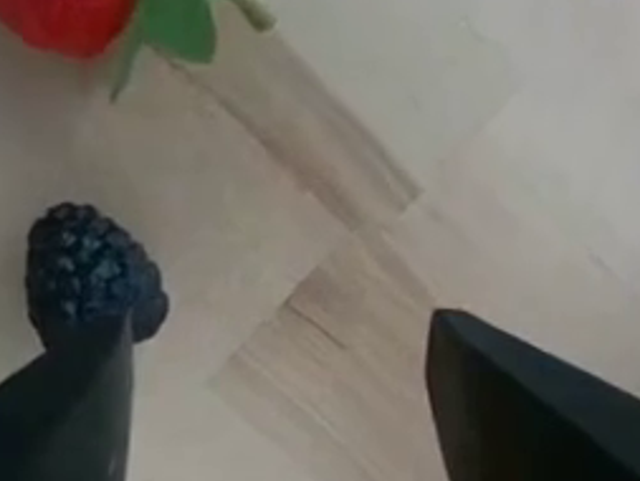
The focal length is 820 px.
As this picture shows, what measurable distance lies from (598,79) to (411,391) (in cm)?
7.4

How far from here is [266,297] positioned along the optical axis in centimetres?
16.0

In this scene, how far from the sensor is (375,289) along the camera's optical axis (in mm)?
167

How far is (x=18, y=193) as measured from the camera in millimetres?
141

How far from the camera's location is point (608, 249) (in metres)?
0.182

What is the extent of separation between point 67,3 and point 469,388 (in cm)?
7.5

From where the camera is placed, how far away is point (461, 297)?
173 mm

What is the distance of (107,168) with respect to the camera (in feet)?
0.477

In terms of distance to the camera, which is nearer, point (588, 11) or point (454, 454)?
point (454, 454)

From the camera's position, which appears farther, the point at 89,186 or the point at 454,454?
the point at 89,186

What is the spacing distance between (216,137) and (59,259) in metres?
0.038

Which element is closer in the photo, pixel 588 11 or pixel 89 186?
pixel 89 186

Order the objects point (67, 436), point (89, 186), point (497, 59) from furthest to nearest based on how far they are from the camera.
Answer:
point (497, 59) > point (89, 186) > point (67, 436)

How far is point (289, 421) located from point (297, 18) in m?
0.078

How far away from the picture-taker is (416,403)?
17.4 centimetres

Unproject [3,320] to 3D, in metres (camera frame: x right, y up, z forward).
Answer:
(-0.058, -0.015, 0.144)

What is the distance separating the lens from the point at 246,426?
0.537 ft

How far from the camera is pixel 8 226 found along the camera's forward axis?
142 mm

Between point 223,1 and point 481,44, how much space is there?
0.170 feet

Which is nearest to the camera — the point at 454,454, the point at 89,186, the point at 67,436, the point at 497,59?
the point at 67,436

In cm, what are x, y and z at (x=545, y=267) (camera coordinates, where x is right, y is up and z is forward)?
(4.6, -0.5, 17.8)

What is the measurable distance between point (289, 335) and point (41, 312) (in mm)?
51

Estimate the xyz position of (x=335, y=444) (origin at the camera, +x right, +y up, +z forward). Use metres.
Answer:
(0.002, -0.041, 0.170)
